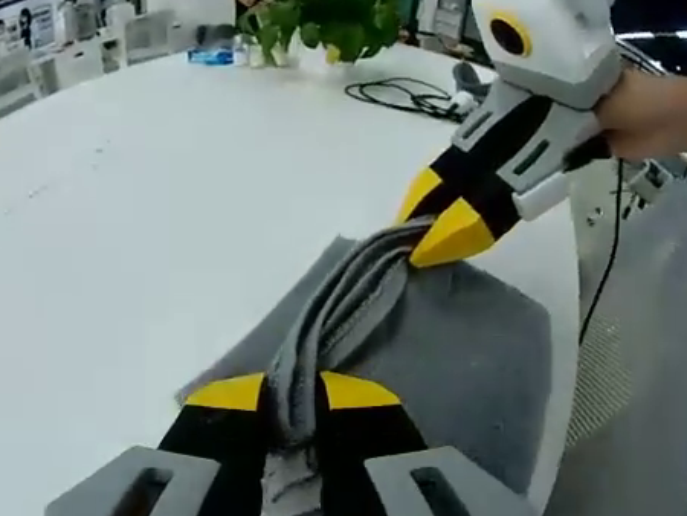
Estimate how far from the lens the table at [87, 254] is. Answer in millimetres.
217 mm.

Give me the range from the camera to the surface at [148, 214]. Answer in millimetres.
265 mm.

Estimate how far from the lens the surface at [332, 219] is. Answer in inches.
11.7 in.

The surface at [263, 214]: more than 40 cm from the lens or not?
No.

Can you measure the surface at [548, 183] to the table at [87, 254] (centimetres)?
33.5 cm.

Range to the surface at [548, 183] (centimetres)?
13.4 cm.

